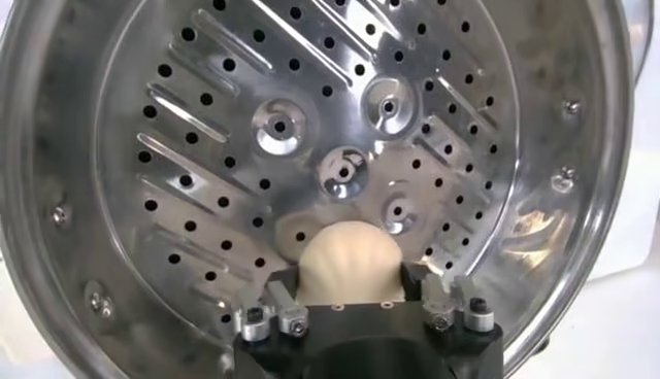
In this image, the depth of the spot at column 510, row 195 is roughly 26.8 cm.
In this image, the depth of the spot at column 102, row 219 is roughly 17.6 cm.
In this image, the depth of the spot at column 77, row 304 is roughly 14.2 cm.
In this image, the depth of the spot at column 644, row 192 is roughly 52.8 cm.
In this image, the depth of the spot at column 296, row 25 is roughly 19.0 cm.
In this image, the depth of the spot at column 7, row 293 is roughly 14.4 cm.
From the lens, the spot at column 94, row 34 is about 14.8 cm away.
